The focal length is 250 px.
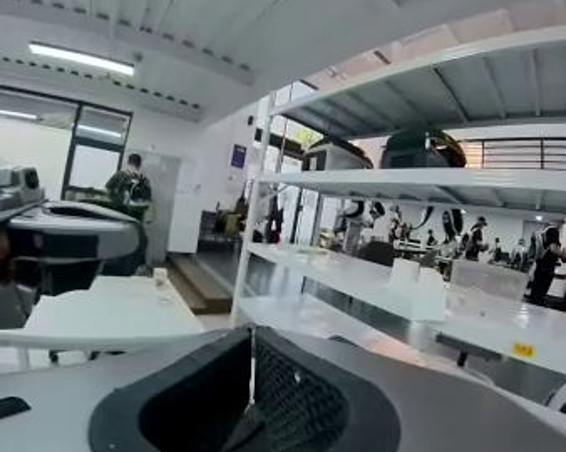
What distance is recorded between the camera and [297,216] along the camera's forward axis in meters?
6.586

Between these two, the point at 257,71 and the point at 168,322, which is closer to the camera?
the point at 168,322

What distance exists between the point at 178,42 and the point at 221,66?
1.892ft

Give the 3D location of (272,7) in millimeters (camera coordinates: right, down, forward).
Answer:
(-46, -1836, 1709)

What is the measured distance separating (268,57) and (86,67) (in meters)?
2.966

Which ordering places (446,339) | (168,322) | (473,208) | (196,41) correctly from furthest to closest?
(196,41) > (446,339) > (473,208) > (168,322)

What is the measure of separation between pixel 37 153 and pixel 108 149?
1289 millimetres

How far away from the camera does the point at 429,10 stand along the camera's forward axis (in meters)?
1.218

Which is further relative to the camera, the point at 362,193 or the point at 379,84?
the point at 362,193

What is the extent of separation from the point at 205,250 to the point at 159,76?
3251 millimetres

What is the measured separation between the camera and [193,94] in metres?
3.785

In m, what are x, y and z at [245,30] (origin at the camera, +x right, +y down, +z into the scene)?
(-0.328, -1.910, 2.062)

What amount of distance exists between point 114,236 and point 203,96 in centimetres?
442.6

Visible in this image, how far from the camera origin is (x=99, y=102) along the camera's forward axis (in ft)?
11.555

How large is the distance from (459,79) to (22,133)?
18.474ft

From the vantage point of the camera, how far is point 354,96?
117.5cm

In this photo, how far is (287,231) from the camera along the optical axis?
6533mm

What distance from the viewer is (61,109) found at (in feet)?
10.437

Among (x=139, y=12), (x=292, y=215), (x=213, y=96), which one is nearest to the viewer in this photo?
(x=139, y=12)

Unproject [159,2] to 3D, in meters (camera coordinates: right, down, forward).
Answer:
(-1.062, -2.021, 1.629)

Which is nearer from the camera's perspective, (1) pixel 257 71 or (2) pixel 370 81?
(2) pixel 370 81

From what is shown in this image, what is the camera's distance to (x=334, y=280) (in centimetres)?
102.4

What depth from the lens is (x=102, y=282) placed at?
106.3cm
